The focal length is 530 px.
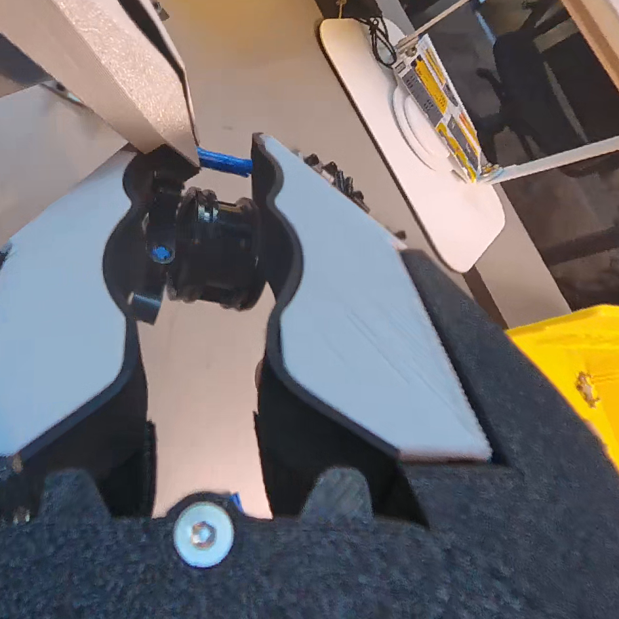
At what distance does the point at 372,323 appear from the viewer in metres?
0.085

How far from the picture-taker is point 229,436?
23.5 cm

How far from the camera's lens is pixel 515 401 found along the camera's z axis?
0.079 metres

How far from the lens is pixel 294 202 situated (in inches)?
4.17

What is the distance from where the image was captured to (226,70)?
11.61 inches

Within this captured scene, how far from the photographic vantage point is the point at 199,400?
22.7 cm

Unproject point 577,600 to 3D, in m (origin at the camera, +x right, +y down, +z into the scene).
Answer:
(0.024, 0.026, 0.064)

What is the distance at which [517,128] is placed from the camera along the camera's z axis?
78.63 inches

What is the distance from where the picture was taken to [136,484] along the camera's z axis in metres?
0.197

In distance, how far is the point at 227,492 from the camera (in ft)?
0.737
